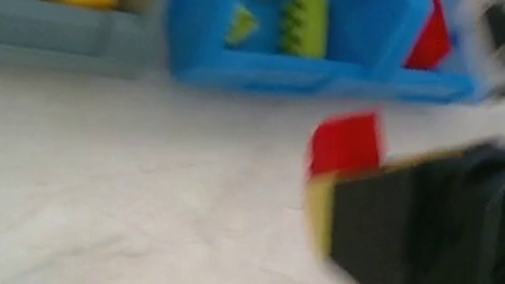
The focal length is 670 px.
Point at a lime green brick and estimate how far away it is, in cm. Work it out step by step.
Location: (307, 9)
Opposite edges: (284, 21), (328, 24)
Size in pixels = sqrt((328 - 284)**2 + (24 - 21)**2) = 44 px
Physical size ~ 3.4 cm
Distance = focal length * physical size / size in pixels = 670 * 3.4 / 44 = 51.8 cm
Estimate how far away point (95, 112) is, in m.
0.42
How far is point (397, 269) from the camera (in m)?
0.24
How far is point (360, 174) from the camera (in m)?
0.25
